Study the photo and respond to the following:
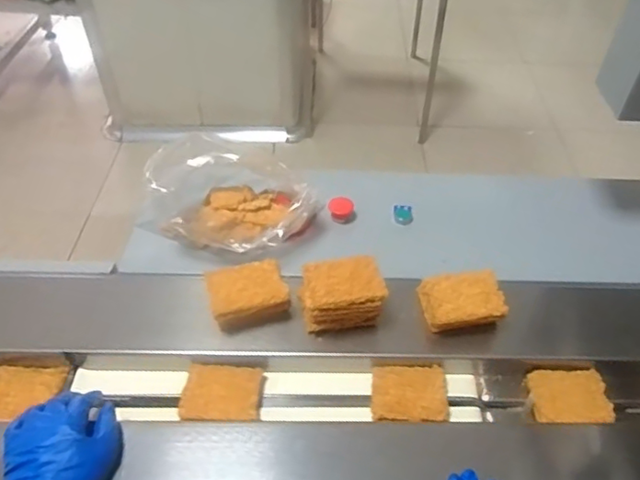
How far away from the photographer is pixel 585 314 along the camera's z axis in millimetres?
1031

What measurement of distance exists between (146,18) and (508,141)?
58.20 inches

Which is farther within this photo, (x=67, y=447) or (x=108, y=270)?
(x=108, y=270)

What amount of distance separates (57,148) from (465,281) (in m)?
2.011

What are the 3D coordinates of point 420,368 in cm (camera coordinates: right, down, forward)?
(12.3, 15.6, 68.2)

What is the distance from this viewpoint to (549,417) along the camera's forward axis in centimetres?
64.6

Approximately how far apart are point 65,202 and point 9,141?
0.483 meters

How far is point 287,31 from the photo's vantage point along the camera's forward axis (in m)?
2.054

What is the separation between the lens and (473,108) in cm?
261.2

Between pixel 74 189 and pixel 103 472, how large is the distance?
1.702 m

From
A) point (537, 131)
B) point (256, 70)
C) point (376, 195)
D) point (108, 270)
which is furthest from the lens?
point (537, 131)

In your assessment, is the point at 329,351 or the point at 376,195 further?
the point at 376,195

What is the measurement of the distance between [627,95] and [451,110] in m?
1.947

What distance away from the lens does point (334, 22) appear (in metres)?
2.798

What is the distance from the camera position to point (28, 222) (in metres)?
1.965

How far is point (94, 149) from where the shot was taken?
2.277m

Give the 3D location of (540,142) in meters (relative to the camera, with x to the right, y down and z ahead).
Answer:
(0.918, -0.408, 2.300)

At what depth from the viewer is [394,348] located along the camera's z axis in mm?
722

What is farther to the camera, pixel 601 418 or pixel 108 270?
pixel 108 270

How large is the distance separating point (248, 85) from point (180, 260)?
1.460 metres

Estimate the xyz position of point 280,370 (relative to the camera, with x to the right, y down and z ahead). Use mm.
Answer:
(-48, 161, 706)

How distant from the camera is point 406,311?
0.728 m

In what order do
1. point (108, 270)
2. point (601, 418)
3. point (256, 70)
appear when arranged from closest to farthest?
point (601, 418)
point (108, 270)
point (256, 70)
